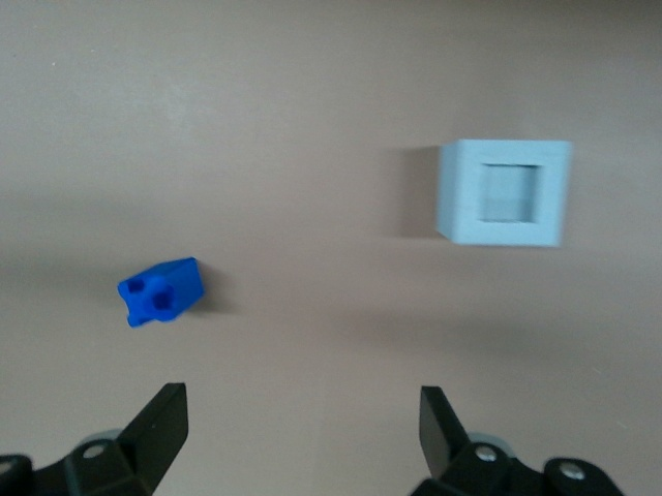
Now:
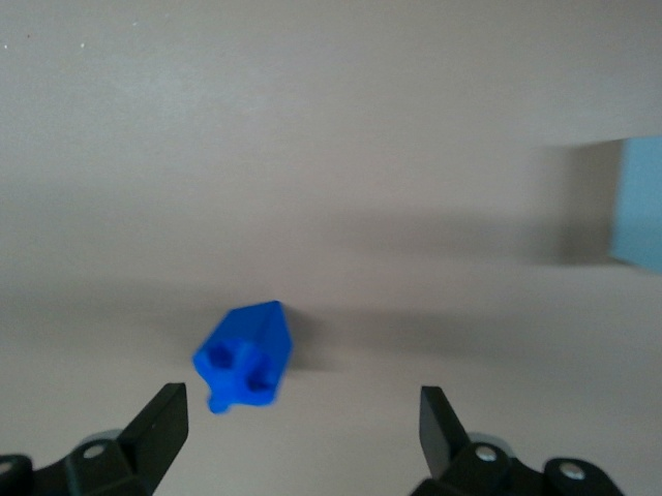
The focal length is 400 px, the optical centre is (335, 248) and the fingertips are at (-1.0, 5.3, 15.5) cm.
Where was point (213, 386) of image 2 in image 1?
[130, 305]
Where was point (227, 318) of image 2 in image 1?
[153, 267]
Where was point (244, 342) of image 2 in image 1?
[155, 276]
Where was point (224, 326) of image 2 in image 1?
[150, 270]
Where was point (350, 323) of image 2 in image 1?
[249, 278]
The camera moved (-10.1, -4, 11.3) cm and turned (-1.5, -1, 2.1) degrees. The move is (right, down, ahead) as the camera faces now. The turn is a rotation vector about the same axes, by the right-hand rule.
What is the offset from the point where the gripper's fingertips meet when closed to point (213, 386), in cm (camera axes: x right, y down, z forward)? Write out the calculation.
Same point in image 1: (130, 305)
Lens distortion: small
Without the rotation = (130, 305) rotated by (1.5, 1, -2.1) degrees = (141, 301)
Disparity in y = 301 − 386 = -85 px
Pixels from centre = 301 − 248 = 53 px
Depth = (focal length × move down − pixels from centre × move ahead) / disparity = (400 × (-4) − 53 × 11.3) / (-85) = (-1600 − 598.9) / (-85) = -2198.9 / (-85) = 25.9 cm
Right of the camera = (x − centre x) × depth / focal length = (213 − 335) × 25.9 / 400 = -7.9 cm
Down from the camera = (y − centre y) × depth / focal length = (386 − 248) × 25.9 / 400 = 8.9 cm
From the fingertips = (right, down, depth) − fingertips = (-7.9, 8.9, 25.9) − (-1.0, 5.3, 15.5) = (-6.9, 3.6, 10.4) cm
Is that point where the fingertips would close? no
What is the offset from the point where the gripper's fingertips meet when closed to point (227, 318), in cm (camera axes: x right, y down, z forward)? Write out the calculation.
Same point in image 1: (153, 267)
Lens distortion: small
Without the rotation = (153, 267) rotated by (1.5, 1, -2.1) degrees = (162, 263)
Disparity in x = 162 − 227 = -65 px
Pixels from centre = 162 − 335 = -173 px
Depth = (focal length × move right − pixels from centre × move ahead) / disparity = (400 × (-10.1) − (-173) × 11.3) / (-65) = (-4040 − (-1954.9)) / (-65) = -2085.1 / (-65) = 32.1 cm
Right of the camera = (x − centre x) × depth / focal length = (227 − 335) × 32.1 / 400 = -8.7 cm
Down from the camera = (y − centre y) × depth / focal length = (318 − 248) × 32.1 / 400 = 5.6 cm
From the fingertips = (right, down, depth) − fingertips = (-8.7, 5.6, 32.1) − (-1.0, 5.3, 15.5) = (-7.7, 0.3, 16.6) cm
Is that point where the fingertips would close? no
